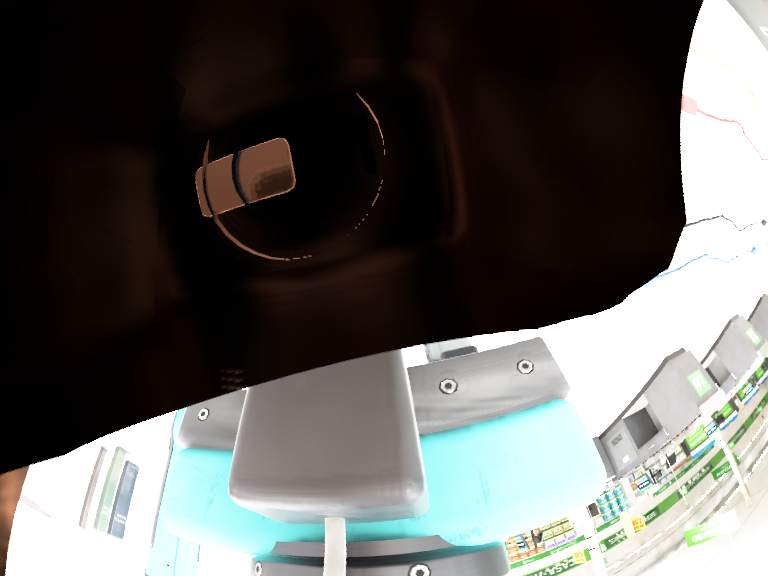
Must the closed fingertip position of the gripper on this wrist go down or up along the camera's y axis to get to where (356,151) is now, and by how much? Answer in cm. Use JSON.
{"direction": "up", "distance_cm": 1.9}

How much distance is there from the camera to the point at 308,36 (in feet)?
0.10

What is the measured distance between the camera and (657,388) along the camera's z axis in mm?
2294

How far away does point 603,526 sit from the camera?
18.074 ft

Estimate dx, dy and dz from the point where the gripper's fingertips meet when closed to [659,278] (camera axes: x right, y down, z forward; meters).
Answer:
(0.368, -0.004, 0.101)

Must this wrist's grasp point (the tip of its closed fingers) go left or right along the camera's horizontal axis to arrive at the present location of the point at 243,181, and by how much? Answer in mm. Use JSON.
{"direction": "left", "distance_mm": 17}

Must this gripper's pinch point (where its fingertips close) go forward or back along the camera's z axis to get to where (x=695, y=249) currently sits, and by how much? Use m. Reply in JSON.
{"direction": "forward", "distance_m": 0.079}

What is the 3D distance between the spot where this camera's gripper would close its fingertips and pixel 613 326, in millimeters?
2310

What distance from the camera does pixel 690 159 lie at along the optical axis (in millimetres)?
164

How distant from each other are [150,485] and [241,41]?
7969 mm

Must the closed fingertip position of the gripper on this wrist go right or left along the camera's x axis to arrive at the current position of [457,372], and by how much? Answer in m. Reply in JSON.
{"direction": "right", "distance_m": 0.032}

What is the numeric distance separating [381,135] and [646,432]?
5018mm

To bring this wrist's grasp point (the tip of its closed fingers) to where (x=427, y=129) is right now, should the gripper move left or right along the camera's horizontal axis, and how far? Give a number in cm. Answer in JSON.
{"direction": "right", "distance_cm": 2.2}

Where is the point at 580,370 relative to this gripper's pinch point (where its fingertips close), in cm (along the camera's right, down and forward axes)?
(163.1, 68.8, 181.3)

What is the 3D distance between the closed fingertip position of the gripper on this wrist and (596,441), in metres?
5.33

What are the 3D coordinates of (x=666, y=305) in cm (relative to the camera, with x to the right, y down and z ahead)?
(240.5, 14.9, 166.5)

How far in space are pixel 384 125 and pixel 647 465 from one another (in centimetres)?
472.9

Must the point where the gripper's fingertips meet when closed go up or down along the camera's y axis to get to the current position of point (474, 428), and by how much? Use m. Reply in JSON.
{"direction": "down", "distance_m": 0.040}

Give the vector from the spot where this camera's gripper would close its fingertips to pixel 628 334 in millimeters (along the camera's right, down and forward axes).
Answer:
(2016, 390, 1634)

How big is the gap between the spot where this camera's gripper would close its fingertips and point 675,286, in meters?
0.45
